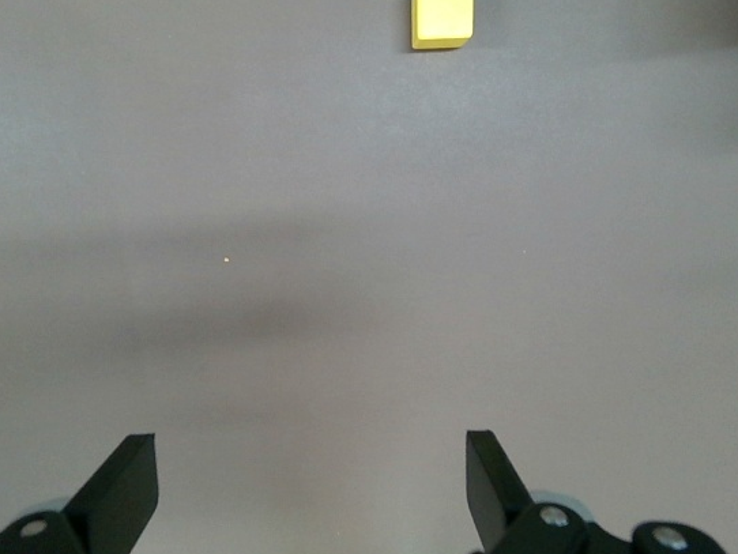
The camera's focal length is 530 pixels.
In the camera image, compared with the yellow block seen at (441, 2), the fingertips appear lower.
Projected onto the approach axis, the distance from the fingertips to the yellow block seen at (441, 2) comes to 32.9 cm.
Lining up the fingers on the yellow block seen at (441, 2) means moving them 9.8 cm right and 24.2 cm up.
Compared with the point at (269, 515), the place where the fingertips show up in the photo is higher.
